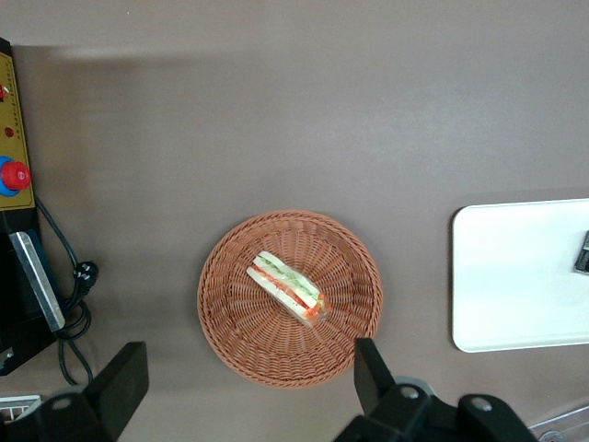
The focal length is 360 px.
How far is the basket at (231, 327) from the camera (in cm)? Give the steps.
Physical span ≈ 29.4 cm
Edge pixels: (197, 299), (382, 299)
Apparent span = 382 - 197 = 185 px
Depth = focal length * physical span / apparent span = 360 * 29.4 / 185 = 57.2 cm
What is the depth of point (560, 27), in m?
0.584
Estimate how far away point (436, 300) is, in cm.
63.4
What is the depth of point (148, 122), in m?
0.581
